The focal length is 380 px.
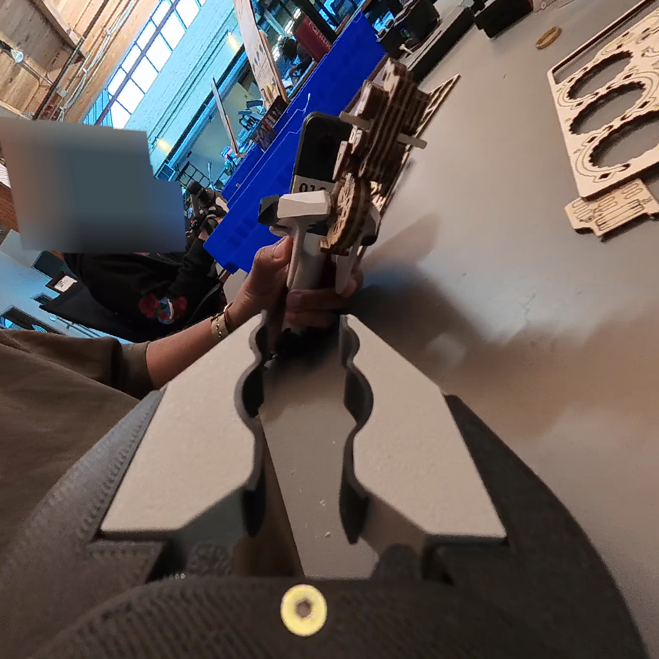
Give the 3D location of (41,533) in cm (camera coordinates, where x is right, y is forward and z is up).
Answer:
(-4.8, 5.8, -3.4)

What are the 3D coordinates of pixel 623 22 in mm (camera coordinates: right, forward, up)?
(188, 270, 197)

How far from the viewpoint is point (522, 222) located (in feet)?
0.745

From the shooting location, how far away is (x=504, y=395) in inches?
6.59

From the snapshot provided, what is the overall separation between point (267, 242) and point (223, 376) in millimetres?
614

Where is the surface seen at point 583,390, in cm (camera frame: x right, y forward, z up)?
(9.3, 14.5, -2.3)

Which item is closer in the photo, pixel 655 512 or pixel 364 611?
pixel 364 611

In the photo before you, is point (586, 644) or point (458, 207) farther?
point (458, 207)

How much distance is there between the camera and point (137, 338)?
4.156ft

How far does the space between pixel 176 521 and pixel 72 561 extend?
0.016 meters

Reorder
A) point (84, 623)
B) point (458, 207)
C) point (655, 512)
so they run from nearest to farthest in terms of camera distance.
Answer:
point (84, 623)
point (655, 512)
point (458, 207)

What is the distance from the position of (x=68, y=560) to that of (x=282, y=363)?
0.320 meters

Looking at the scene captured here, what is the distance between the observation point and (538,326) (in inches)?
6.94

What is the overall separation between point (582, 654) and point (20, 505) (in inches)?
10.08

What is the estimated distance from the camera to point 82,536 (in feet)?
0.189

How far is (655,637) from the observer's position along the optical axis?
3.73 inches

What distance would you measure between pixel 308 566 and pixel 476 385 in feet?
0.416

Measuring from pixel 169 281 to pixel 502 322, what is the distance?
123.8cm

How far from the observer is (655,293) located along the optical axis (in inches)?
5.82

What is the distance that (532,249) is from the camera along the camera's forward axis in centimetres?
20.7

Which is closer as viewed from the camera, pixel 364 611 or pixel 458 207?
pixel 364 611

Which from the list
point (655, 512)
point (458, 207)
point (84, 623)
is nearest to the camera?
point (84, 623)

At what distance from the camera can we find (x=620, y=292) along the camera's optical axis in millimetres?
158
